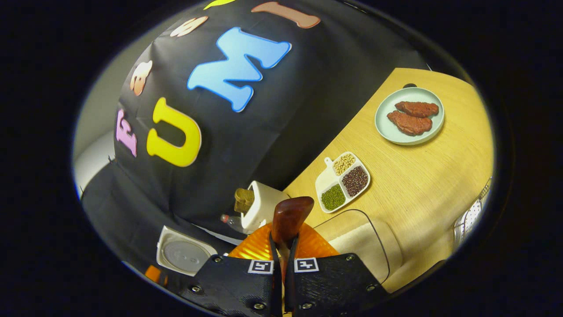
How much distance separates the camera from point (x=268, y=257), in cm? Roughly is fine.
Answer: 7 centimeters
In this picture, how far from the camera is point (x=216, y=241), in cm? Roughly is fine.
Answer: 73 centimeters
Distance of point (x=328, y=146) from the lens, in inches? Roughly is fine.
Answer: 19 inches
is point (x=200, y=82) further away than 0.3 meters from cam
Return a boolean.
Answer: True
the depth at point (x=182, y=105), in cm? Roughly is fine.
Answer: 44 centimeters
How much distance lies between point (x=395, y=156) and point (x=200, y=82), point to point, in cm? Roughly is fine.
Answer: 67 centimeters
